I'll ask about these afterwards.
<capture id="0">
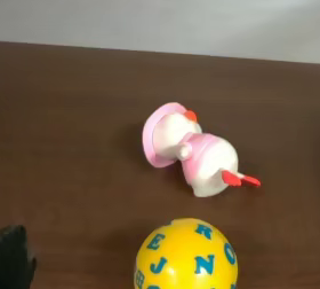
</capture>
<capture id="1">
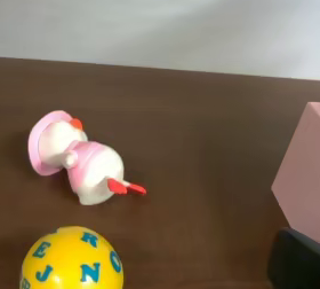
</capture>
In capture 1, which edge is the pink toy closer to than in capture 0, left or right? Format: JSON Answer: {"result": "left"}
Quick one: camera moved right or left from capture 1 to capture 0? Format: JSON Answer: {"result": "left"}
